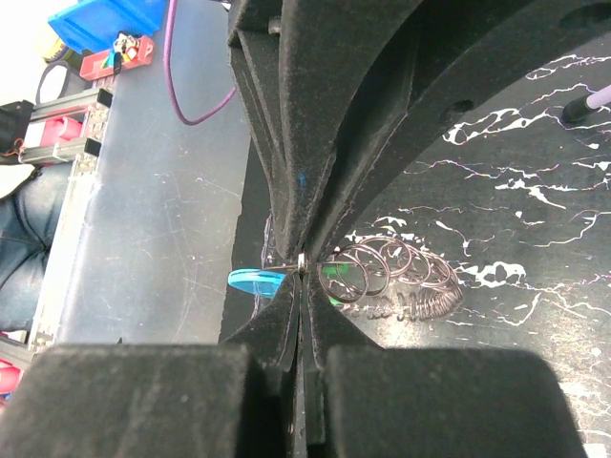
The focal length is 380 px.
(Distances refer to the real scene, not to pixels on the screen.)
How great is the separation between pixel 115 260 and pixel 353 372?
2.316 feet

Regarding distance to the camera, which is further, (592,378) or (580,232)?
(580,232)

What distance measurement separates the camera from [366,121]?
3.89 inches

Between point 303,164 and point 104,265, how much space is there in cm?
67.1

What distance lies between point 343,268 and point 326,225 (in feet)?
1.066

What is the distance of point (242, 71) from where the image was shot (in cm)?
13.0

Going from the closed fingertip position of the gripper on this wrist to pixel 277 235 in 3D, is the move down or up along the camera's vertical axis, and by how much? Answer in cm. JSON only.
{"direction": "up", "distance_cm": 1.9}

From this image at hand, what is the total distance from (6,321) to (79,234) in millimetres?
301

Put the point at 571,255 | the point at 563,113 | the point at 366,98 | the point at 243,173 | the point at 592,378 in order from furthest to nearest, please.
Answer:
1. the point at 243,173
2. the point at 563,113
3. the point at 571,255
4. the point at 592,378
5. the point at 366,98

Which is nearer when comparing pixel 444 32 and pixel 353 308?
pixel 444 32

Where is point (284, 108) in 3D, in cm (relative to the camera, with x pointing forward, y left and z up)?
(8.5, 0.5, 2.8)

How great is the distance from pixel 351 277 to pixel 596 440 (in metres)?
0.259

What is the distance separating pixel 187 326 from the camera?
1.771 feet

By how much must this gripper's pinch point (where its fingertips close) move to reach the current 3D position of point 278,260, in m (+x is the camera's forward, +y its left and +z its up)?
(0.343, 0.035, -0.016)

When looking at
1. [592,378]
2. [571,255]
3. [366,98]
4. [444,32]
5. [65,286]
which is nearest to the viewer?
[444,32]

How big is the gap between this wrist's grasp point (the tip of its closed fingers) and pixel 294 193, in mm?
50

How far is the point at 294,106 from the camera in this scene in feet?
0.270

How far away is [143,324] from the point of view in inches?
22.97

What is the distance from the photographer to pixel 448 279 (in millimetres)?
386

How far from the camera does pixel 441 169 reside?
41.6cm

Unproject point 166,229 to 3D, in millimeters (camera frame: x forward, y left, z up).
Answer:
(606, 226, 5)

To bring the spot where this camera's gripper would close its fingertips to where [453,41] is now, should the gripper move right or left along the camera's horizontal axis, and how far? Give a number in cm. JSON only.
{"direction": "right", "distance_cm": 3.0}

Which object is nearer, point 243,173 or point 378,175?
point 378,175

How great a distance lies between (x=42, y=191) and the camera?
82.0 centimetres

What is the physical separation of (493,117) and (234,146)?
0.356 m

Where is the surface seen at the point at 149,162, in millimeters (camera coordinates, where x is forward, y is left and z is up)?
(665, 279, 125)

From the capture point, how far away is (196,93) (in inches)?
25.35
